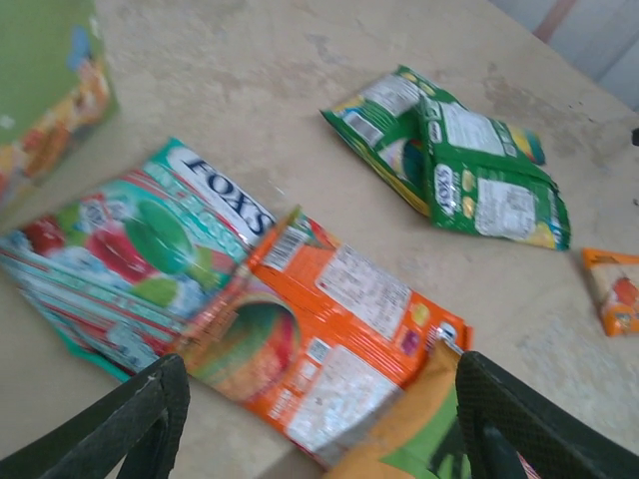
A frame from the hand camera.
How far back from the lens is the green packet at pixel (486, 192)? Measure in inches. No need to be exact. Along the camera's viewing axis, the green packet at pixel (486, 192) is 13 in out.
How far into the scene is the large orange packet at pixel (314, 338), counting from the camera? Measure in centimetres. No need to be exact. Measured from the camera, the large orange packet at pixel (314, 338) is 23 cm away.
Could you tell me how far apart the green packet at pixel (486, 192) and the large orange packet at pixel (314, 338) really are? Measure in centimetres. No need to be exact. Between the green packet at pixel (486, 192) and the large orange packet at pixel (314, 338), the distance is 21 cm.
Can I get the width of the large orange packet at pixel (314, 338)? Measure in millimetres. The true width of the large orange packet at pixel (314, 338) is 122 mm.
